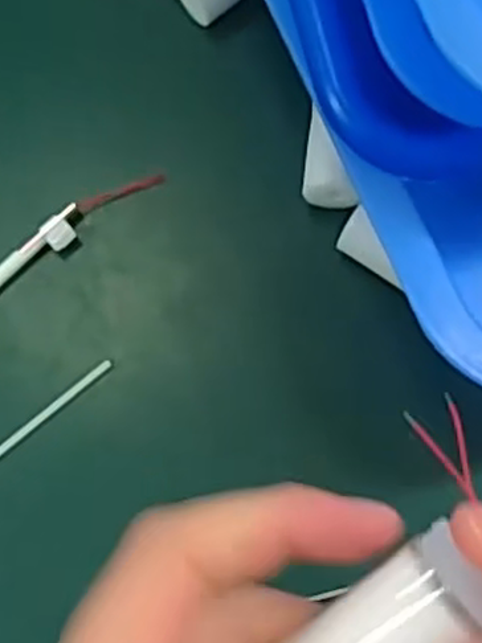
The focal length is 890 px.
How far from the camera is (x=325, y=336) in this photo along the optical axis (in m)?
0.268

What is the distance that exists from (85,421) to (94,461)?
0.013 meters

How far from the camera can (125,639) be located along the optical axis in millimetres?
130

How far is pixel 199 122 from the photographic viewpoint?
0.989ft

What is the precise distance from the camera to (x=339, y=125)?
23.2 cm

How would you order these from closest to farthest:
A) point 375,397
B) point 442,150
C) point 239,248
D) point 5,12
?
point 442,150 → point 375,397 → point 239,248 → point 5,12

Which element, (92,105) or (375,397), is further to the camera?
(92,105)

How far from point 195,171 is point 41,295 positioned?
6.4cm

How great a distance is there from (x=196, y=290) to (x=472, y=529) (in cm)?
16.6

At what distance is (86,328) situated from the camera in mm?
282

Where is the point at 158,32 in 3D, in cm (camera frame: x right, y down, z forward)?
(-2.8, -9.5, 31.0)

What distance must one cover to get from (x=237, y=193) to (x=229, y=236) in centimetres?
1.4

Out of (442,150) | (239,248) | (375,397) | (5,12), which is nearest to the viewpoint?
(442,150)

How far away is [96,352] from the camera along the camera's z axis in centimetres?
27.9

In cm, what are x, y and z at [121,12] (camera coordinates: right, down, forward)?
(-4.0, -10.2, 31.3)

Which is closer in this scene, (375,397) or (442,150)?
(442,150)

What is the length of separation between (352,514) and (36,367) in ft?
0.512

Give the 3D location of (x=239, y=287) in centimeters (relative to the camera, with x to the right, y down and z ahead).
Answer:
(-0.1, -1.0, 28.1)

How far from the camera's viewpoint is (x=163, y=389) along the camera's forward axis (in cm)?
27.6

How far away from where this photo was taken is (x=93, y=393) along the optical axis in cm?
27.7

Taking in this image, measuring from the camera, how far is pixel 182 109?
304 millimetres

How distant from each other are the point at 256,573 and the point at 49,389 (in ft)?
0.495
